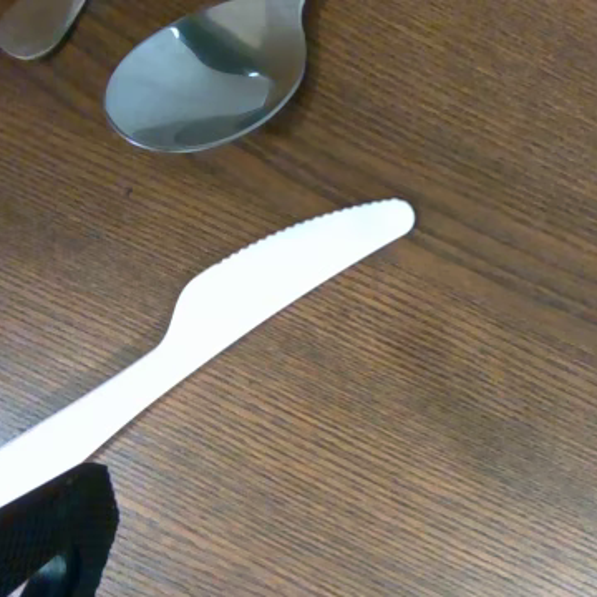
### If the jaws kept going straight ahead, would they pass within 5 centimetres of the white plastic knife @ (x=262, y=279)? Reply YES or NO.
YES

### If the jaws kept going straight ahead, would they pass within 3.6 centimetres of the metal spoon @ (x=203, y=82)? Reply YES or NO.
NO

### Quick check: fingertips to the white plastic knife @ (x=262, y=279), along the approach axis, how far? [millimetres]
around 76 millimetres

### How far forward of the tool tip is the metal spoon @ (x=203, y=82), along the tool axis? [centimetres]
around 10.2 centimetres

